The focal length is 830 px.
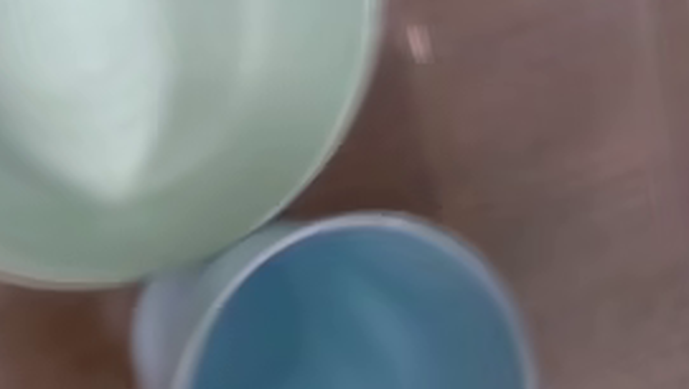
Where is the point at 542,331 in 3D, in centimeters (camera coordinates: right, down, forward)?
(5.9, 4.2, 27.3)

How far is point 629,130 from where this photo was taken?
27.7 cm

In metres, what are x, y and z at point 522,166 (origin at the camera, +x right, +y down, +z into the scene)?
(0.052, -0.008, 0.266)

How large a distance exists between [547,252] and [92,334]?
140mm

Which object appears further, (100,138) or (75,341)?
(75,341)

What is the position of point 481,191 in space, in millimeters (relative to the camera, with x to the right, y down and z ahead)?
(39, -1, 262)

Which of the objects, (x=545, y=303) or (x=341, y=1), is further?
(x=545, y=303)

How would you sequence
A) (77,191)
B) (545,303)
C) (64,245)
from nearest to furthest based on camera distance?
1. (64,245)
2. (77,191)
3. (545,303)

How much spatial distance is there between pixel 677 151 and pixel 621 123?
21mm

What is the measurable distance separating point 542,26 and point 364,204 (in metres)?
0.076

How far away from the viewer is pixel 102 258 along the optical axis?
0.173 meters

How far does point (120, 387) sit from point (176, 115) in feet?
0.267

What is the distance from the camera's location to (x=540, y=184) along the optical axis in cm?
26.9

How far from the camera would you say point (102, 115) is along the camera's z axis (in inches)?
8.00

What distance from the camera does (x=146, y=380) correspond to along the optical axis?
23.1 cm

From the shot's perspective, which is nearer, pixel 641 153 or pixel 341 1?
pixel 341 1

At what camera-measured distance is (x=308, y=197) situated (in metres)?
0.244

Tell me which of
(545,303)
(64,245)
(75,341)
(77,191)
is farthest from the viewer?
(545,303)

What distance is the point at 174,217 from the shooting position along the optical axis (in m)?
0.189

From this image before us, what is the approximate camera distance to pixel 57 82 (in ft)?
0.653

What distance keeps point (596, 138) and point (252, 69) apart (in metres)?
0.122

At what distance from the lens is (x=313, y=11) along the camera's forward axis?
18.7 cm

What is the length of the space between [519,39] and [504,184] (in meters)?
0.043
